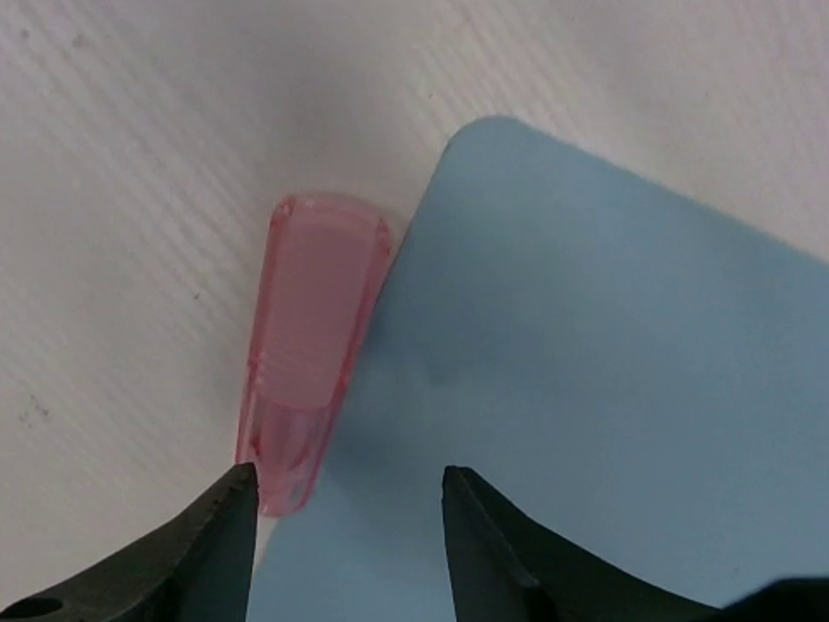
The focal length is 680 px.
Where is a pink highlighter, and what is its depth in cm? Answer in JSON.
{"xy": [332, 243], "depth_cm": 14.4}
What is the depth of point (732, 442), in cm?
18.1
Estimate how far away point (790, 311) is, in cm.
16.5
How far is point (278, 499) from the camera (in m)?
0.180
